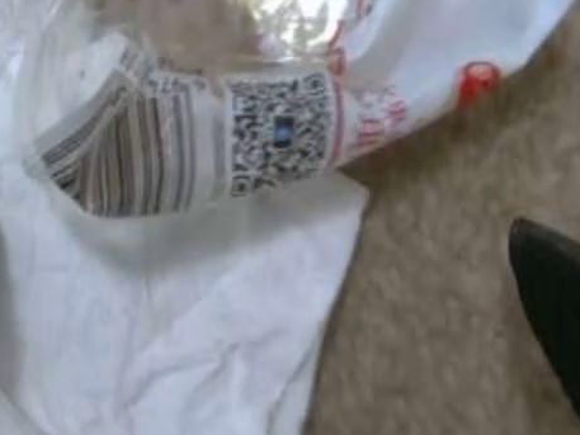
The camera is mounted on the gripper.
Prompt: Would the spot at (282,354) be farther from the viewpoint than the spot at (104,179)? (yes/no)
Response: yes

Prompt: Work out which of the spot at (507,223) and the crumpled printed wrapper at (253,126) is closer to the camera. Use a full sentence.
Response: Weighing the spot at (507,223) against the crumpled printed wrapper at (253,126) for camera distance, the nearer is the crumpled printed wrapper at (253,126).

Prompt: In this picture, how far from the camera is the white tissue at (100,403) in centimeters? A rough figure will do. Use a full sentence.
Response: The camera sees the white tissue at (100,403) at a depth of 12 cm.

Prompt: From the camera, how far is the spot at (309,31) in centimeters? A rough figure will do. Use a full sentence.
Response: Measured from the camera, the spot at (309,31) is 14 cm away.

